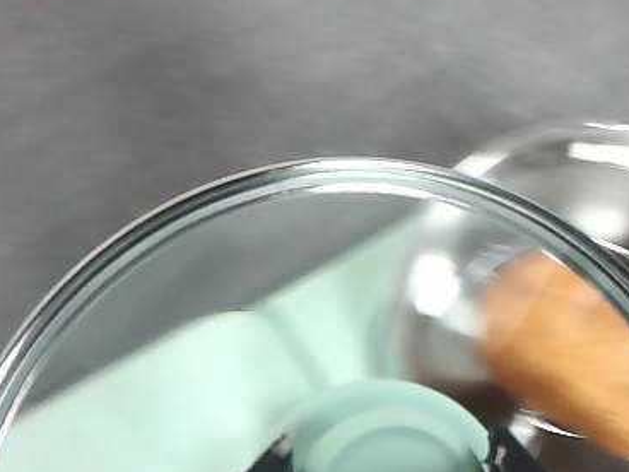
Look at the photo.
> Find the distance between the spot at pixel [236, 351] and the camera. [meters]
~0.342 meters
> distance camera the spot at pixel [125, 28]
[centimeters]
~45.8 centimeters
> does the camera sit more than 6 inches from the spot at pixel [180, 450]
yes
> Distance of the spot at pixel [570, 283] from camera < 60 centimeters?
yes
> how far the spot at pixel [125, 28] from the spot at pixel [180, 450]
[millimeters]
~250 millimeters
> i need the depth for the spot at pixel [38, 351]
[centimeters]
~15.8 centimeters
